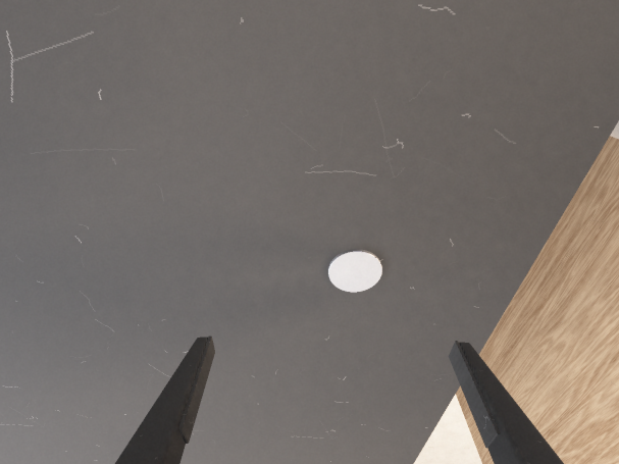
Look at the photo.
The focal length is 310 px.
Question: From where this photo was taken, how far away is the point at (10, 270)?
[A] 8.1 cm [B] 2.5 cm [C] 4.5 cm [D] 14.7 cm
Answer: [D] 14.7 cm

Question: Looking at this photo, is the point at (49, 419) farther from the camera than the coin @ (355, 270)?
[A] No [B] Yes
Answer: [B] Yes

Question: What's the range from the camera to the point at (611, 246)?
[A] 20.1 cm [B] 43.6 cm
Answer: [B] 43.6 cm

